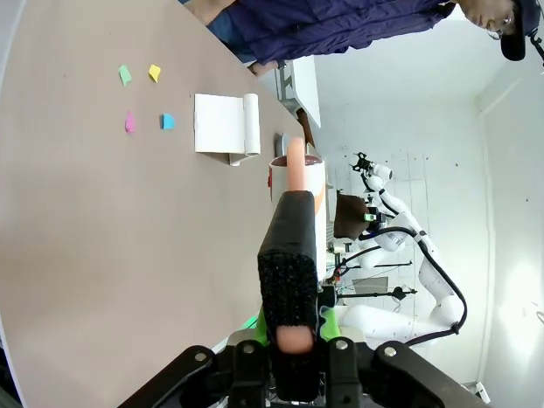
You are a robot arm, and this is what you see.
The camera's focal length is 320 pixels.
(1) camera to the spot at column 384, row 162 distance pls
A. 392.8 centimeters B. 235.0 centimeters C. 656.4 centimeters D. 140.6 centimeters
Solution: A
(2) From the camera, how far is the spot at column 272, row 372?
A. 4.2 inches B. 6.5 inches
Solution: A
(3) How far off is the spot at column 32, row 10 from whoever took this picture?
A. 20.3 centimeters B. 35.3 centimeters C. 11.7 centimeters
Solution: A
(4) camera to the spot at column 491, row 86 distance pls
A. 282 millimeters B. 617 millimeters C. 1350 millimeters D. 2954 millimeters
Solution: D
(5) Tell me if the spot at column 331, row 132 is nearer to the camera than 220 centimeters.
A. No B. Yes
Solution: A
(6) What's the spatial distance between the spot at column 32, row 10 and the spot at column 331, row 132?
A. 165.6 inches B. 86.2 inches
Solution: A
